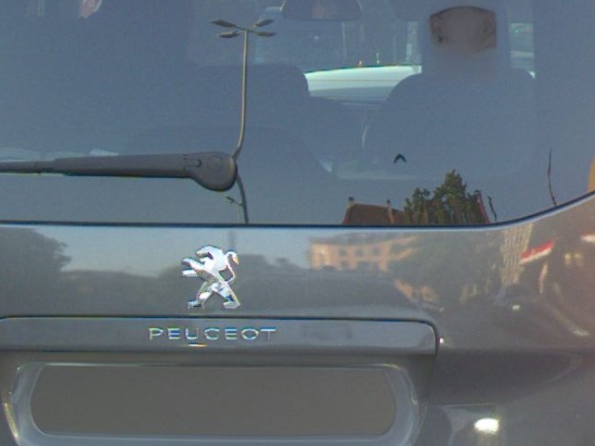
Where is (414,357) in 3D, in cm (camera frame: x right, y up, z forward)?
(20, -23, 556)

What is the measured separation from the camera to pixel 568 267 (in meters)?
5.56

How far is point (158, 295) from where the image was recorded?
558 cm

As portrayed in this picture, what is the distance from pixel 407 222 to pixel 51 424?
73 cm

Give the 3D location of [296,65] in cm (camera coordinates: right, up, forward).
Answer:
(0, 27, 555)

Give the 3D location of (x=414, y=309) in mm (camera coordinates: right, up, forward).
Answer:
(203, -150, 5536)

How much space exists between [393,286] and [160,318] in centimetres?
41

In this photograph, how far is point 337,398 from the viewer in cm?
557

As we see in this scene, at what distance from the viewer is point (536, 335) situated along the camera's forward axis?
218 inches

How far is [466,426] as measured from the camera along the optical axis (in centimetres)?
558

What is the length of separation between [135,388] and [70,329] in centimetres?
15

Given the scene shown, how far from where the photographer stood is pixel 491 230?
5.62m

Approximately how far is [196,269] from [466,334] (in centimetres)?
48

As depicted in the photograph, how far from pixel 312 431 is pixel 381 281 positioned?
0.94ft

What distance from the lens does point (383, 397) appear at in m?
5.58

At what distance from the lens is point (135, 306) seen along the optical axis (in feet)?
18.3

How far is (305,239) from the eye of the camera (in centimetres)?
562

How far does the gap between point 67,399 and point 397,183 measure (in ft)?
2.27
